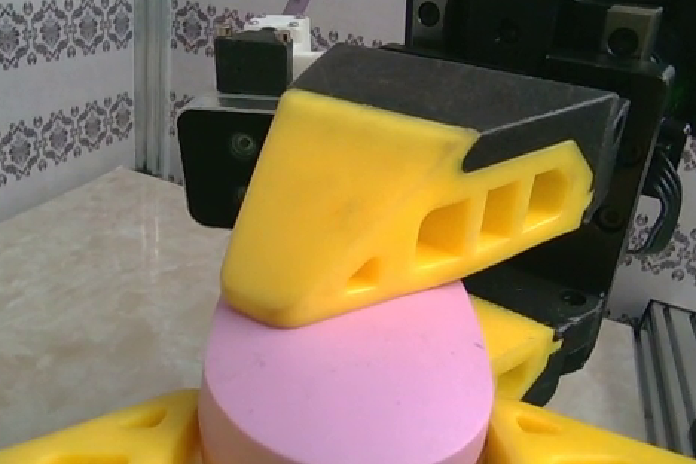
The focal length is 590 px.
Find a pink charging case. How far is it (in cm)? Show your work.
Location: (344, 424)
Edge pixels: (202, 440), (488, 416)
Size in pixels = √((488 − 202)² + (440 − 416)²) = 287 px
Real size ≈ 3.5 cm
Distance from the camera = focal length × real size ÷ size in pixels = 590 × 3.5 ÷ 287 = 7.2 cm
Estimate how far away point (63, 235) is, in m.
0.667
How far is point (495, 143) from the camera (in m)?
0.085
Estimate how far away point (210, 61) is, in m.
0.825
